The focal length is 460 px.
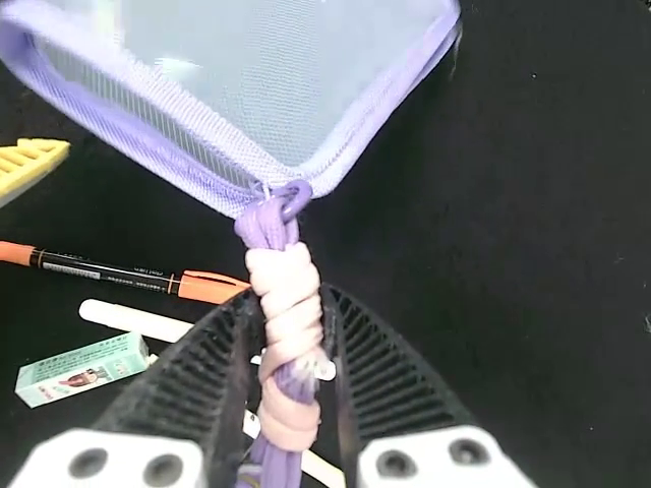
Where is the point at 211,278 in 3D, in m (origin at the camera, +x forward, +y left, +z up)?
(0.257, 0.061, -0.022)

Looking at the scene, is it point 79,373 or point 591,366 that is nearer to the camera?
point 79,373

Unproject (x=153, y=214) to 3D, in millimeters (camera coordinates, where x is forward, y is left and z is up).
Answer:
(258, 93, 14)

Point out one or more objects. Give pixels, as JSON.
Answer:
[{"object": "zip cord", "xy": [271, 228]}]

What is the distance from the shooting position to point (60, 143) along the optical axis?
162mm

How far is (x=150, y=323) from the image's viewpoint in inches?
9.57

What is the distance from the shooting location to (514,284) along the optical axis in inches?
11.71

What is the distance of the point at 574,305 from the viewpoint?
305 mm

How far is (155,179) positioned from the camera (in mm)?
260

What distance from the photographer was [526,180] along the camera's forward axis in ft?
0.995

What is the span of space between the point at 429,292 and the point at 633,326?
0.148 meters

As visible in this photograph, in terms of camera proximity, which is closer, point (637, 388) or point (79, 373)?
point (79, 373)

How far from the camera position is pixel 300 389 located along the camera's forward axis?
11.6cm

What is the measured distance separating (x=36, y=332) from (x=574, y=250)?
1.070 ft

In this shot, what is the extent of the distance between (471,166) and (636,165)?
0.404 feet

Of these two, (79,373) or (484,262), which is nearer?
(79,373)

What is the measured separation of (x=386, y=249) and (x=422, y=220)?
3.1 centimetres

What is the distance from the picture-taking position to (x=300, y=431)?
4.57 inches
